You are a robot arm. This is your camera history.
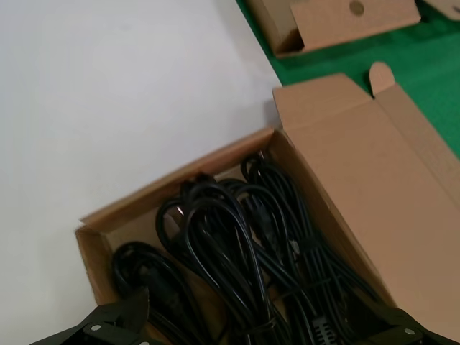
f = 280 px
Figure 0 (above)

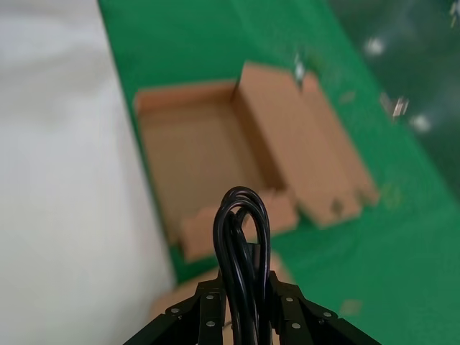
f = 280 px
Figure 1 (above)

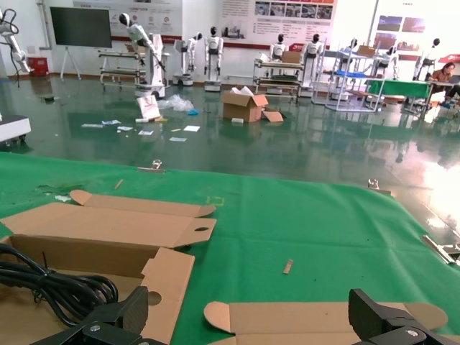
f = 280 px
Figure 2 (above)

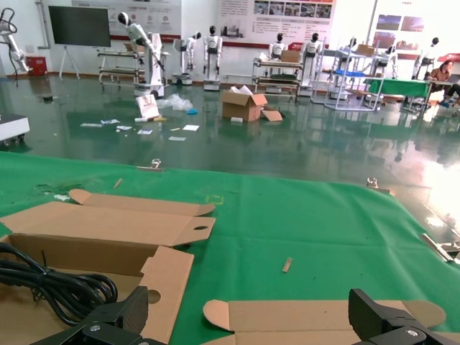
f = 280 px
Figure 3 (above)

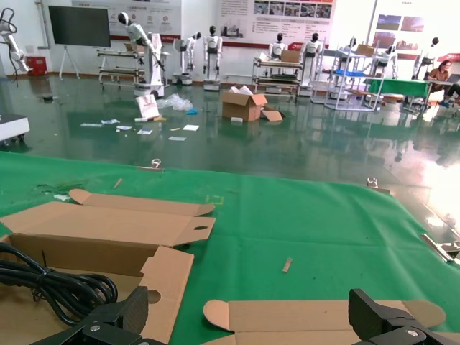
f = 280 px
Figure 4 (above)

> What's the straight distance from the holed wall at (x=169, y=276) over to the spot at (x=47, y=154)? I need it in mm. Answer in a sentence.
I'd say 2878 mm.
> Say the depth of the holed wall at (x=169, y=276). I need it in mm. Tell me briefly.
Depth: 337 mm.
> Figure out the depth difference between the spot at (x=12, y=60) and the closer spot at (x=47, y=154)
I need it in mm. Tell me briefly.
2273 mm.
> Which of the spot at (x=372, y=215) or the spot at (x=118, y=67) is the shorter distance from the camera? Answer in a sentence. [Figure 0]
The nearer one is the spot at (x=372, y=215).
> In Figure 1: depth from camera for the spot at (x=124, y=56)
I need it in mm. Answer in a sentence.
That's 519 mm.
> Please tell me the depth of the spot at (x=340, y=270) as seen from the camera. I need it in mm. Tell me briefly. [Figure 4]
Depth: 446 mm.
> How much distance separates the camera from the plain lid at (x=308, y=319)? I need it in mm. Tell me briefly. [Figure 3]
Looks like 352 mm.
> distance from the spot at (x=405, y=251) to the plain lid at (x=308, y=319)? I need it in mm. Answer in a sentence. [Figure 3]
It's about 256 mm.
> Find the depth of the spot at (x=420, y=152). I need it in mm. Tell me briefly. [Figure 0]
About 340 mm from the camera.
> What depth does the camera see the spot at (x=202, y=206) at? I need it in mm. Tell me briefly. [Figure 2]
Approximately 605 mm.
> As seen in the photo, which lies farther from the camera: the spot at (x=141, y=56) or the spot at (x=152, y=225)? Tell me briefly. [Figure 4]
the spot at (x=141, y=56)
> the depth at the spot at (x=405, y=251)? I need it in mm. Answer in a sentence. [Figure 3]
It's roughly 492 mm from the lens.
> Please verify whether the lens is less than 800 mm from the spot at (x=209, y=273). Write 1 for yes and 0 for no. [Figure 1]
1
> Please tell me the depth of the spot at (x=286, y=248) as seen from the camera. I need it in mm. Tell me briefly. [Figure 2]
Looks like 491 mm.
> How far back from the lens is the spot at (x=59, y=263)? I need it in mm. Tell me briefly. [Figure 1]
Maybe 343 mm.
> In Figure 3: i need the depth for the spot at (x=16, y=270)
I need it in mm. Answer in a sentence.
I'd say 340 mm.
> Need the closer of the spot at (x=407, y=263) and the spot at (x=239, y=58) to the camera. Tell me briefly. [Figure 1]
the spot at (x=407, y=263)
